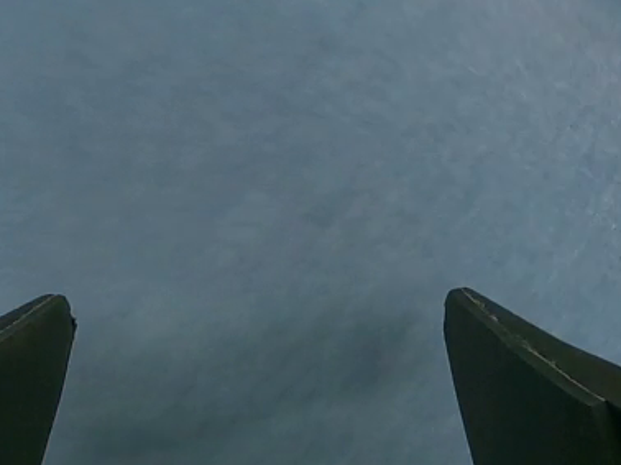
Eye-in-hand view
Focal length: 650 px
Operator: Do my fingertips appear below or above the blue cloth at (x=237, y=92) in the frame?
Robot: Below.
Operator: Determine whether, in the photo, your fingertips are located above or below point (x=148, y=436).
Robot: Above.
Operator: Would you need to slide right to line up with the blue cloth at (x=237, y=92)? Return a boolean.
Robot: False
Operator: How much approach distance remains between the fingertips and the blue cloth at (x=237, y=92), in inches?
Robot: 5.8 in.
